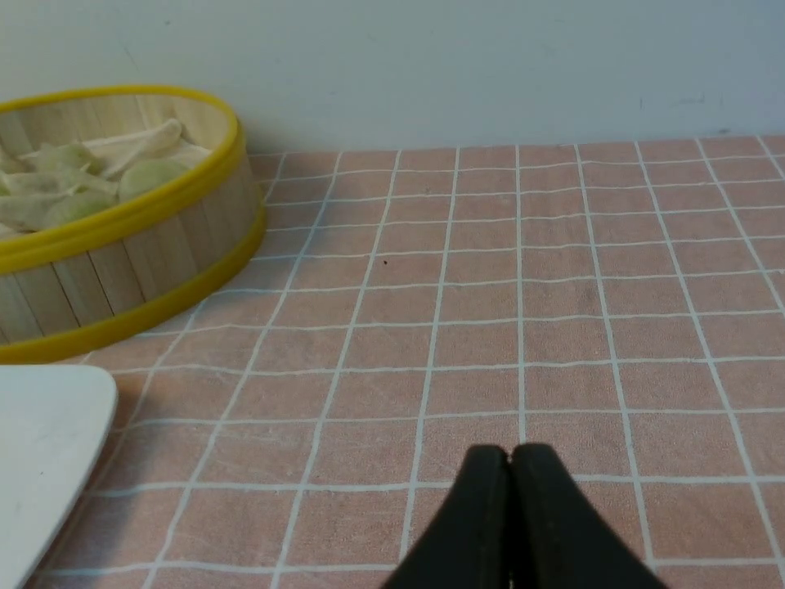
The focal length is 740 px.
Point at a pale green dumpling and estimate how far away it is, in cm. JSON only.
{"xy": [151, 173], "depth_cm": 48.8}
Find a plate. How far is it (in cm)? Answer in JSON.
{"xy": [28, 411], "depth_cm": 35.8}
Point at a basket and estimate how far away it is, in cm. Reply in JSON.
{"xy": [56, 291], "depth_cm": 38.9}
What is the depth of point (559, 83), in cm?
58.0
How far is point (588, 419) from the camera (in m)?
0.341
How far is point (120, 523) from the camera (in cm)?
30.8
